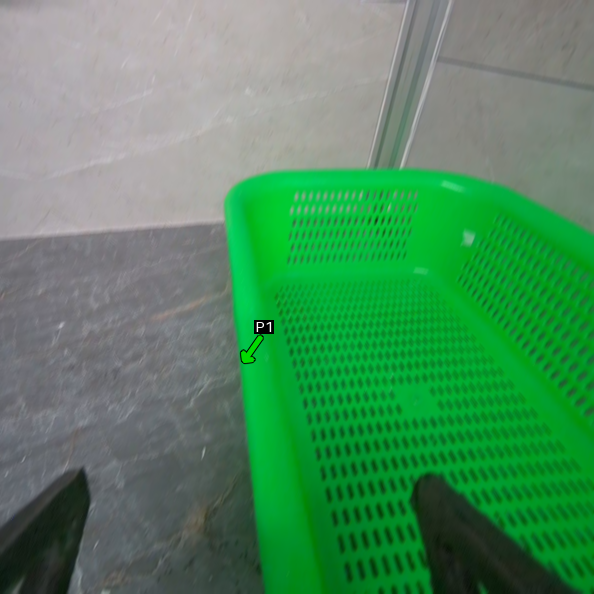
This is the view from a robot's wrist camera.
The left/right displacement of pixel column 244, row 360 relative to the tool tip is 0.2 cm left.
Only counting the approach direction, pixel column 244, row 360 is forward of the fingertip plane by 6.2 cm.
